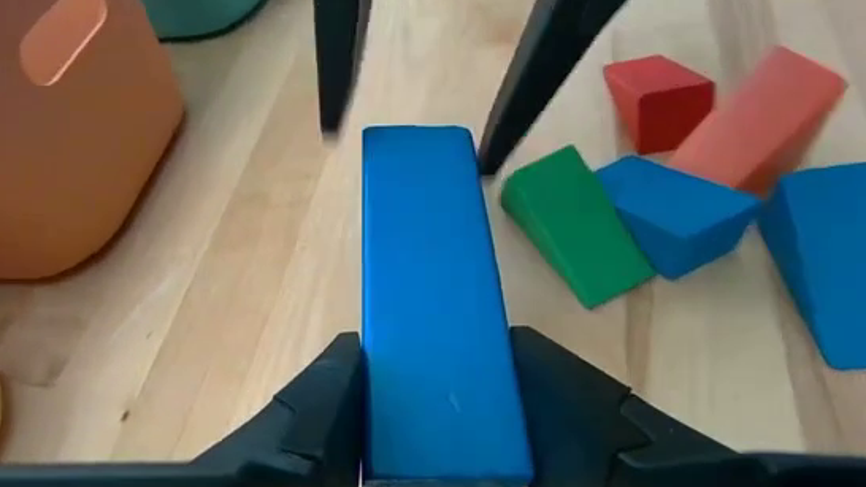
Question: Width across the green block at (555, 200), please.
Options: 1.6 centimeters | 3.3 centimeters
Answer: 3.3 centimeters

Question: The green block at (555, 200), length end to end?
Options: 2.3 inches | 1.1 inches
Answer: 2.3 inches

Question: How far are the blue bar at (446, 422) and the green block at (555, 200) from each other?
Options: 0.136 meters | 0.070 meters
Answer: 0.136 meters

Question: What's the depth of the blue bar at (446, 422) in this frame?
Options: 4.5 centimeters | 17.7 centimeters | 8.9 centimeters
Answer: 8.9 centimeters

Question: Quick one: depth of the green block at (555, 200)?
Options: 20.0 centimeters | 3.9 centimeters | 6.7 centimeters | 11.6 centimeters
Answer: 20.0 centimeters

